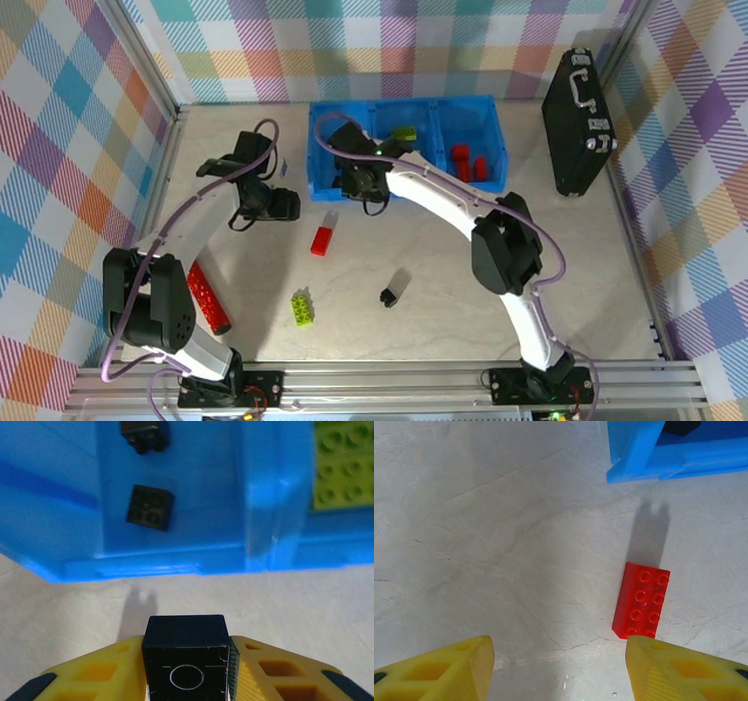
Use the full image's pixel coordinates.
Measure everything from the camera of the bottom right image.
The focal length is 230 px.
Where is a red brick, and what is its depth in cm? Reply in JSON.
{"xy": [643, 600], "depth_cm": 18.2}
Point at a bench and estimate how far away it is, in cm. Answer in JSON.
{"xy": [491, 537], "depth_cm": 18.7}
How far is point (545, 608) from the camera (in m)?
0.199
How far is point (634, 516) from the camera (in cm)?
19.8
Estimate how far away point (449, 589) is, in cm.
18.9
